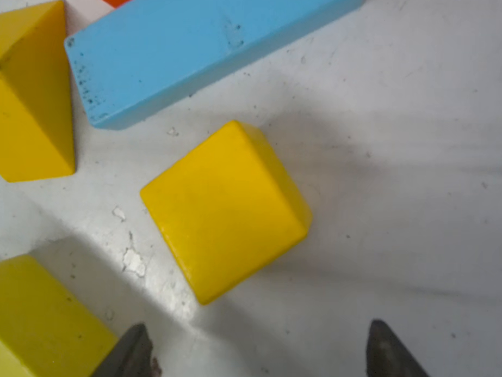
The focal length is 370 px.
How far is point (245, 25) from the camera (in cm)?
10.1
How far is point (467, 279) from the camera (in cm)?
9.9
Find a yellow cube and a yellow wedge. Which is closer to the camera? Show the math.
Yellow cube: at (225, 211), depth ≈ 8.5 cm
Yellow wedge: at (7, 93), depth ≈ 10.5 cm
Compare the depths: 8.5 < 10.5
Answer: yellow cube
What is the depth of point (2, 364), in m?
0.095
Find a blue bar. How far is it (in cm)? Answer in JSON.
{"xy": [217, 7], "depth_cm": 10.2}
